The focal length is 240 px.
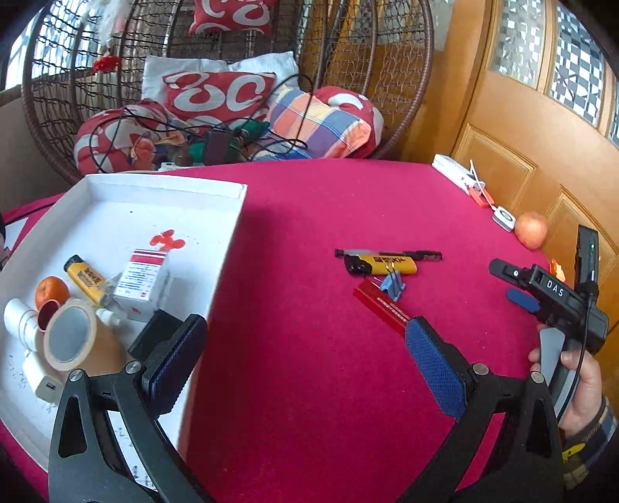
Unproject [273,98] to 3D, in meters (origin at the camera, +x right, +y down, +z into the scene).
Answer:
(-0.111, -0.516, 0.670)

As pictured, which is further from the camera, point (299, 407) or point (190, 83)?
point (190, 83)

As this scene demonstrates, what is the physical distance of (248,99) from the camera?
627mm

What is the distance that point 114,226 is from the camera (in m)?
0.211

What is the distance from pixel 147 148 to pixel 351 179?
372 mm

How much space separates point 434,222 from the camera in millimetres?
338

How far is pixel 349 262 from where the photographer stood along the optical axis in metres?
0.227

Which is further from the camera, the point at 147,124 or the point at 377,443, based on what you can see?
the point at 147,124

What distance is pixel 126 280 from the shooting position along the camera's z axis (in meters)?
0.135

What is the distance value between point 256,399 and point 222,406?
0.024m

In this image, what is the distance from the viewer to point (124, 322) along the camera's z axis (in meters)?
0.138

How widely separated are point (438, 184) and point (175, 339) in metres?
0.553

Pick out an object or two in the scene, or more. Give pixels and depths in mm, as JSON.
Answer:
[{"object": "wicker chair", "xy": [348, 58], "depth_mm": 599}, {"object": "red table", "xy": [310, 387], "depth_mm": 147}, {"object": "yellow lighter", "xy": [381, 264], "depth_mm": 229}]

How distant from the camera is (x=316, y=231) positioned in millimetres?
269

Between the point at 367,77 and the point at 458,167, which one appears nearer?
the point at 458,167

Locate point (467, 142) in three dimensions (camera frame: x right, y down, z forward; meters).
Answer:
(0.452, -0.312, 0.503)

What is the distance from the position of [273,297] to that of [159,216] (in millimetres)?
169

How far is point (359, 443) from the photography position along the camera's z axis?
0.390ft
